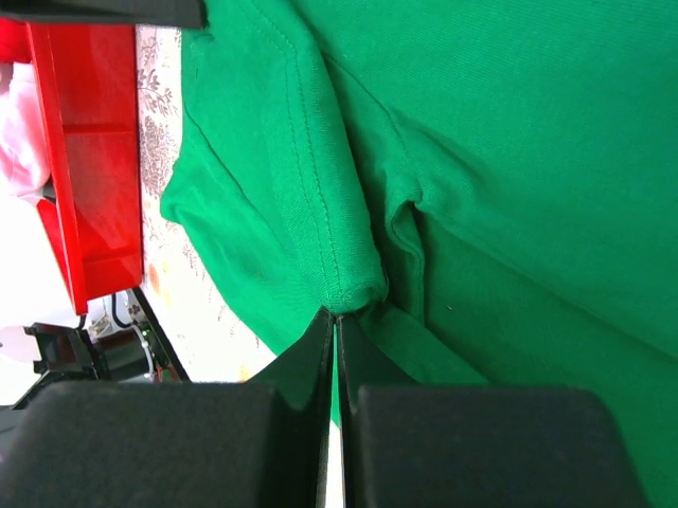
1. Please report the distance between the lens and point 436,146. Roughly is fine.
14 cm
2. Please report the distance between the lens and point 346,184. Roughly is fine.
14 cm
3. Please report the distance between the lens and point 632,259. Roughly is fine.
10 cm
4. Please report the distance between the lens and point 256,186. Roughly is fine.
22 cm
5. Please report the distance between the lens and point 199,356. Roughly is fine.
40 cm
